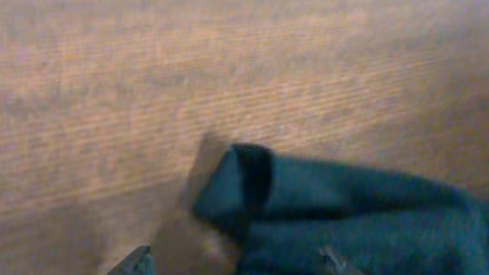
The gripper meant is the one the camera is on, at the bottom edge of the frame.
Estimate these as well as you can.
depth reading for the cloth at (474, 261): 129 mm.
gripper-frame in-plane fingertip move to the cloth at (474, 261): Right: 88 mm and down: 25 mm.
